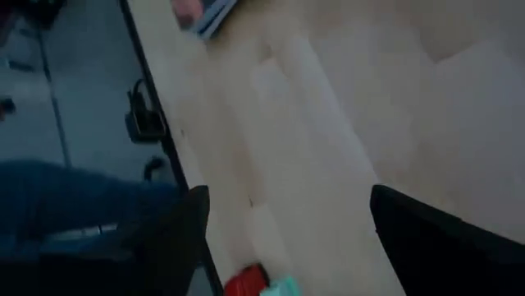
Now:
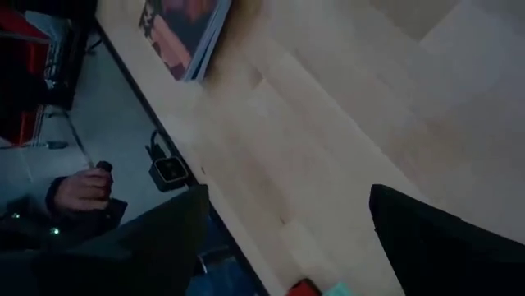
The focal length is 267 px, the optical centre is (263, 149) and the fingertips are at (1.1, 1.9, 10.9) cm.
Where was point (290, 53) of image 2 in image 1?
[305, 36]
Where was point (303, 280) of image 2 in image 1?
[256, 265]
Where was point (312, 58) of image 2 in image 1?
[326, 48]
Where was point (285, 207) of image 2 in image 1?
[257, 190]
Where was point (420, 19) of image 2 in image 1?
[442, 40]
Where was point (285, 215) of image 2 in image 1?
[255, 197]
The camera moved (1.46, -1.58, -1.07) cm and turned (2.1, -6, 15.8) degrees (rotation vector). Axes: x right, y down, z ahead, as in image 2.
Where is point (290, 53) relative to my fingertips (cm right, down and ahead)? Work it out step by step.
Same point in image 1: (305, 36)
Lens distortion: small
With the camera's turn undone = (305, 36) rotated by (-2.1, 6, -15.8) degrees = (302, 35)
Shift in y = 35 - 53 = -18 px
Pixels from centre = 35 - 149 = -114 px
Depth = (focal length * move down - pixels from centre * move ahead) / shift = (267 * (-1.58) - (-114) * (-1.07)) / (-18) = (-421.86 - 121.98) / (-18) = -543.84 / (-18) = 30.2 cm
Right of the camera = (x - centre x) * depth / focal length = (290 - 263) * 30.2 / 267 = 3.1 cm
Down from the camera = (y - centre y) * depth / focal length = (53 - 149) * 30.2 / 267 = -10.9 cm
Offset = (right, down, depth) - fingertips = (3.1, -10.9, 30.2) - (1.1, 1.9, 10.9) = (2.0, -12.8, 19.3) cm
Would closing now pinch that exact spot? no
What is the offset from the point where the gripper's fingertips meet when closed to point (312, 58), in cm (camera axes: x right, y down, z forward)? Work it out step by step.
Same point in image 1: (326, 48)
Lens distortion: small
With the camera's turn undone = (326, 48) rotated by (-2.1, 6, -15.8) degrees = (326, 39)
Shift in y = 39 - 58 = -19 px
Pixels from centre = 39 - 149 = -110 px
Depth = (focal length * move down - pixels from centre * move ahead) / shift = (267 * (-1.58) - (-110) * (-1.07)) / (-19) = (-421.86 - 117.7) / (-19) = -539.56 / (-19) = 28.4 cm
Right of the camera = (x - centre x) * depth / focal length = (312 - 263) * 28.4 / 267 = 5.2 cm
Down from the camera = (y - centre y) * depth / focal length = (58 - 149) * 28.4 / 267 = -9.7 cm
Offset = (right, down, depth) - fingertips = (5.2, -9.7, 28.4) - (1.1, 1.9, 10.9) = (4.1, -11.6, 17.5) cm
Would closing now pinch that exact spot? no
